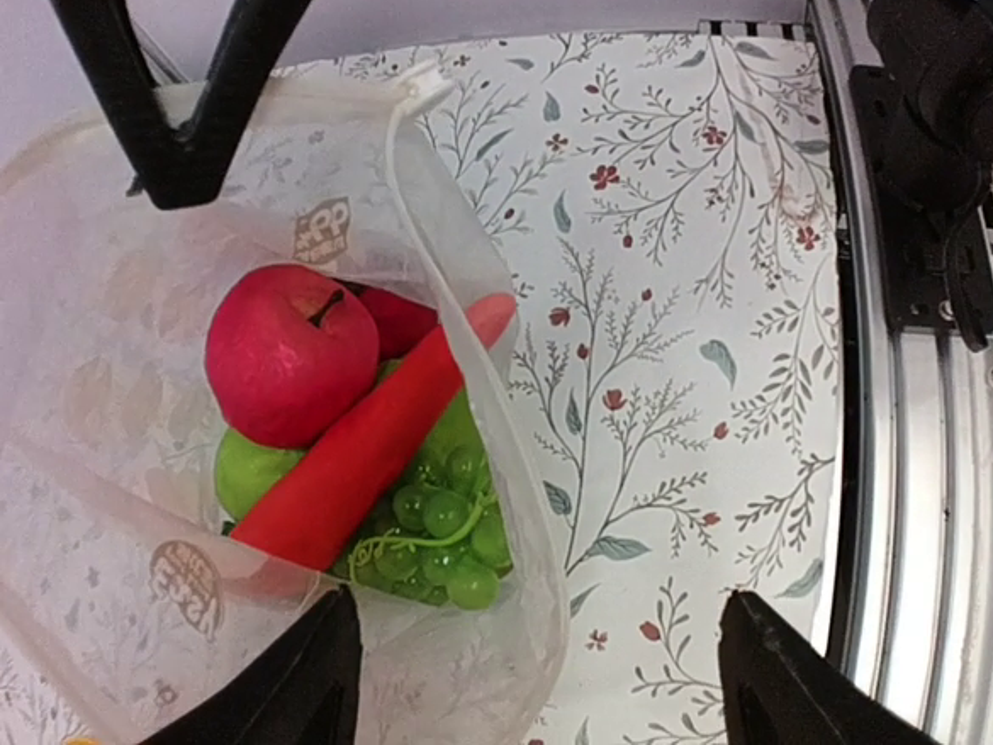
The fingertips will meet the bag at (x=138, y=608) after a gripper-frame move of 28 cm to the left, 22 cm down and 13 cm forward.
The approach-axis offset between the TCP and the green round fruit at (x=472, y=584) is 7 cm.
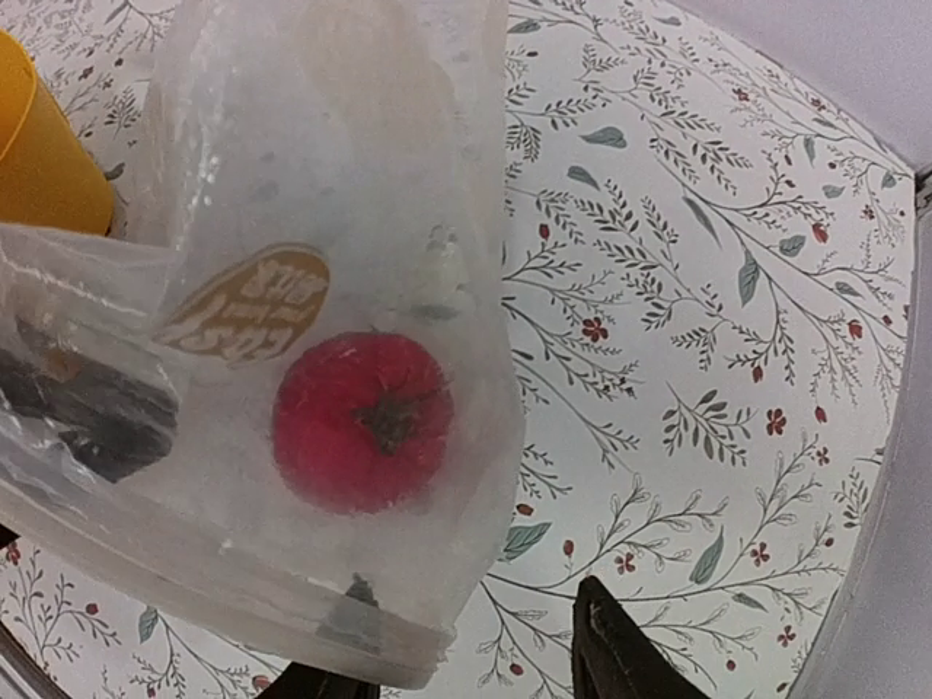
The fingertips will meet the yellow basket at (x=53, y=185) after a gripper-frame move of 23 cm to the left, 8 cm up and 15 cm forward.
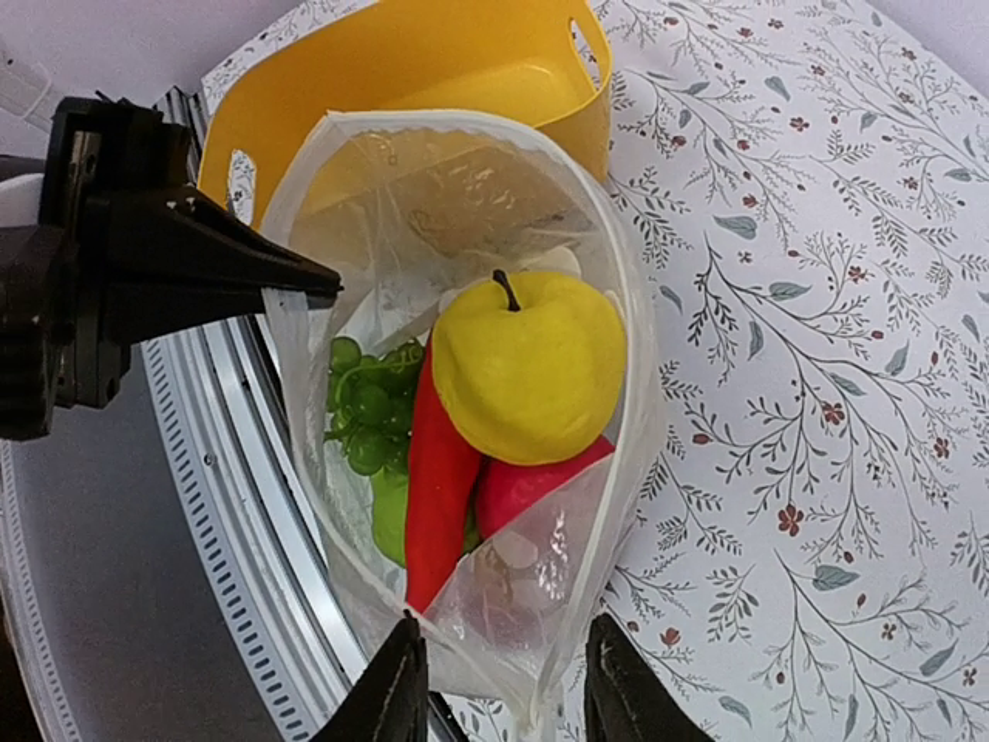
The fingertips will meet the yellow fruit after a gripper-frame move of 1 cm to the right, 2 cm up and 11 cm forward.
